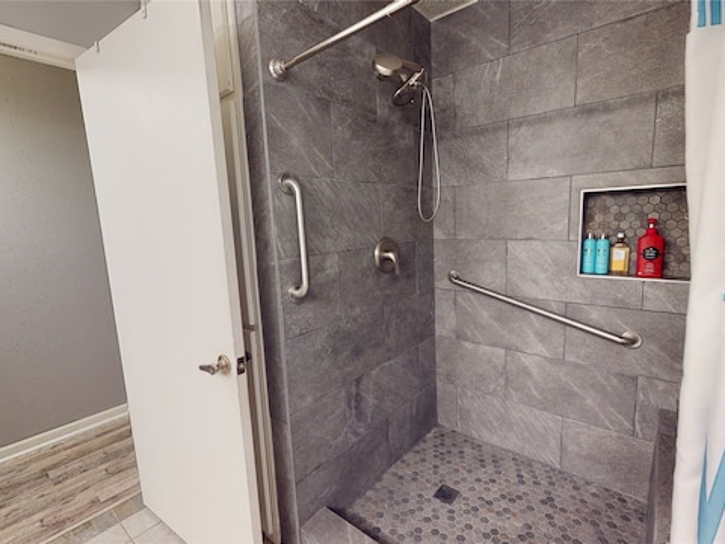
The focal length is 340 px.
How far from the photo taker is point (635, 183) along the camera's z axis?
4.17 ft

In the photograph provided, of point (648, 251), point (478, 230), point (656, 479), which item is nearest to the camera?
point (656, 479)

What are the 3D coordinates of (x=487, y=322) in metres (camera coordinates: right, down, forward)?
(0.67, 0.27, 1.76)

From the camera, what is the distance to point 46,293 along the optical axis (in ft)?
7.71

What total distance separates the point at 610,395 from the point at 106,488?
252cm

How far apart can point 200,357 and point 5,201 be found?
1.93 m

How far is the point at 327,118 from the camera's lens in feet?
4.30

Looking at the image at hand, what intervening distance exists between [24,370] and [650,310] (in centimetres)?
337

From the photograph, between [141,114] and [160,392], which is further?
[160,392]

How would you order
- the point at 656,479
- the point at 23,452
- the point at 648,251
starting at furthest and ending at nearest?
the point at 23,452, the point at 648,251, the point at 656,479

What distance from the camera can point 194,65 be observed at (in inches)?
39.8

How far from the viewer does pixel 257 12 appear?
43.6 inches

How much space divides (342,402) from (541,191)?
1284 mm

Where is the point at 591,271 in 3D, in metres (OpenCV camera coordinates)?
(1.01, 0.00, 1.41)

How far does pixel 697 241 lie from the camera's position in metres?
0.55

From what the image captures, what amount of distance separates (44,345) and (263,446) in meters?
1.88

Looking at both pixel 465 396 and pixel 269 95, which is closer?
pixel 269 95

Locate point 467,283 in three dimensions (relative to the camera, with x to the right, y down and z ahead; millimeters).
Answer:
(578, 60, 1797)

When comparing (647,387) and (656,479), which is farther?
(647,387)

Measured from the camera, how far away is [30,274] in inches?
90.3

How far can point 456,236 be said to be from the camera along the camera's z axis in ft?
5.99

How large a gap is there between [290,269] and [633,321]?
4.58 feet

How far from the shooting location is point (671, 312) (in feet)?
4.06
